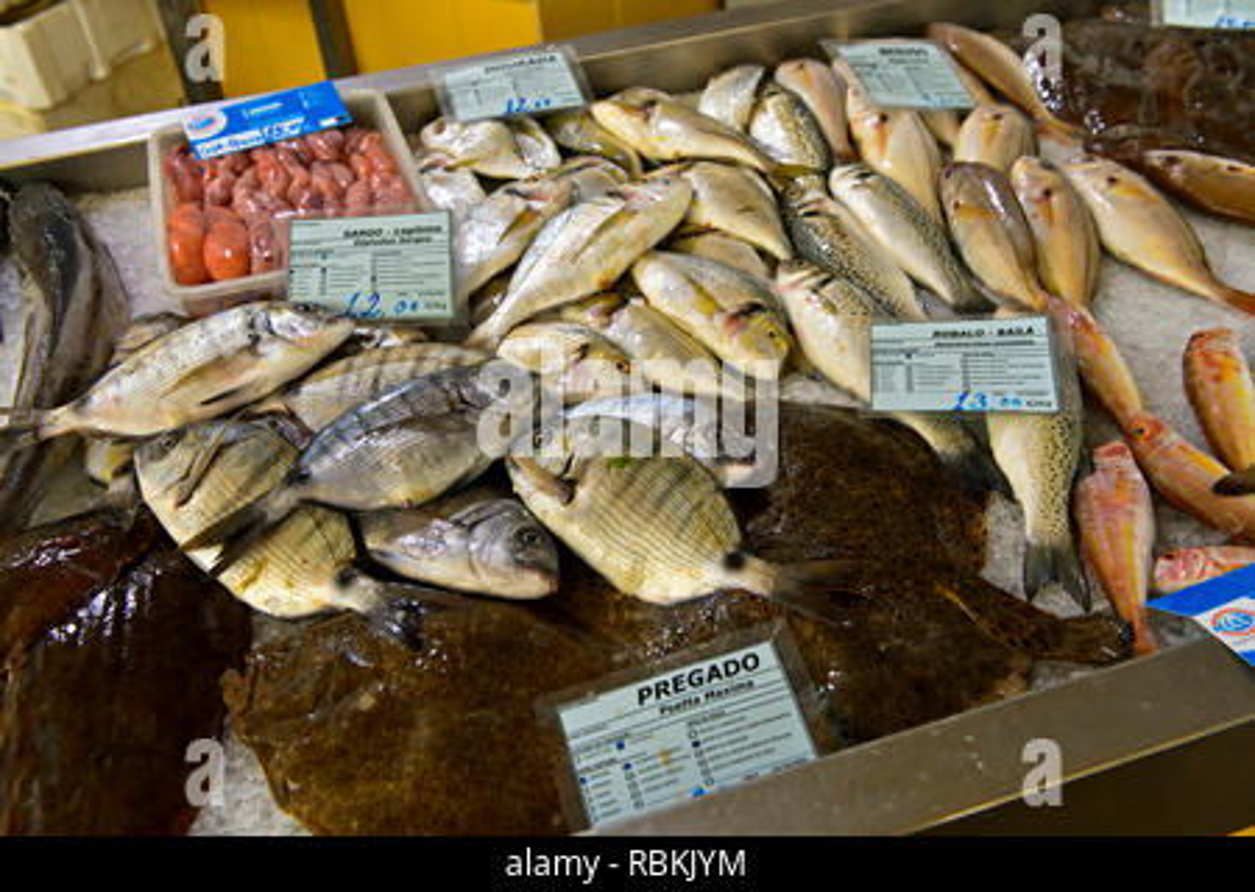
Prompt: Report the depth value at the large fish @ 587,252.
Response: 1.145 m

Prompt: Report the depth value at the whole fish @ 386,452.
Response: 0.945 m

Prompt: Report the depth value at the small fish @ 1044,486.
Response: 1.001 m

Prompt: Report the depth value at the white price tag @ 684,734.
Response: 0.840 m

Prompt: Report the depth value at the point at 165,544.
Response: 0.970 m

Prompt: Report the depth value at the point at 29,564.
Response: 0.937 m

